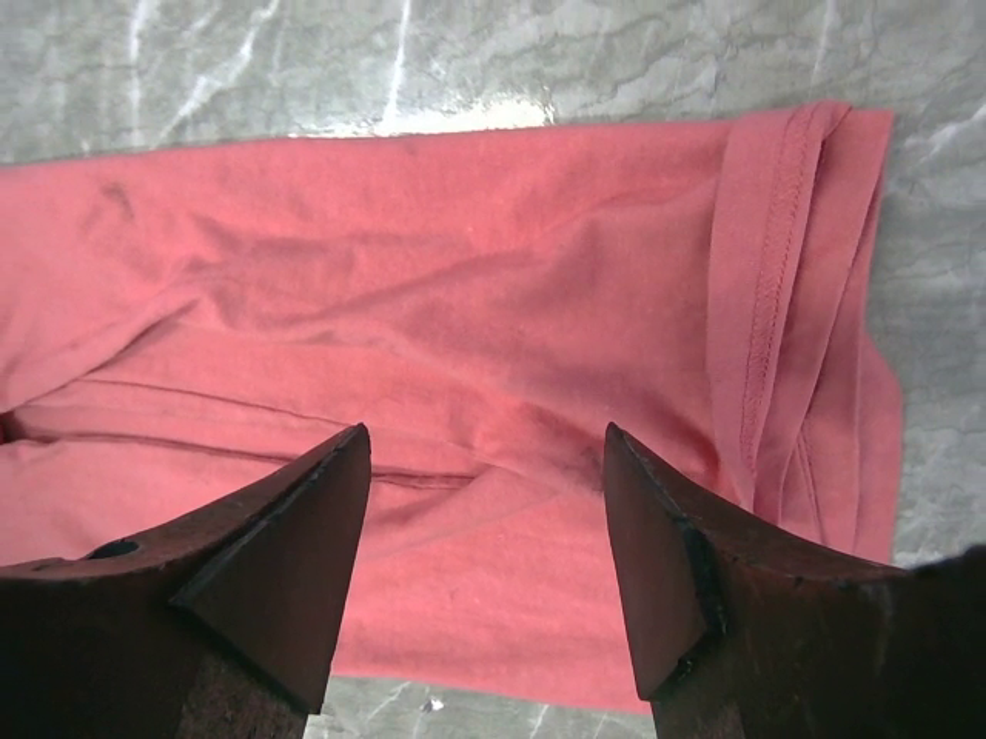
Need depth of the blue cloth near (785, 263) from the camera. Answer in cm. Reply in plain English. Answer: There isn't a blue cloth in this view.
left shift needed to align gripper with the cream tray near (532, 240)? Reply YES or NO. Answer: I can't tell, because I don't see any cream tray.
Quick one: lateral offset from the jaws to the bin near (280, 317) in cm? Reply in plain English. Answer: The camera can't see the bin from here.
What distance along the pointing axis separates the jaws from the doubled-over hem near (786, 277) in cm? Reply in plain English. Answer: That'd be 4.9 cm.
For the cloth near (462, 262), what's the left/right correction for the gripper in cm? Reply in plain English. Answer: Close to 1.0 cm to the left.
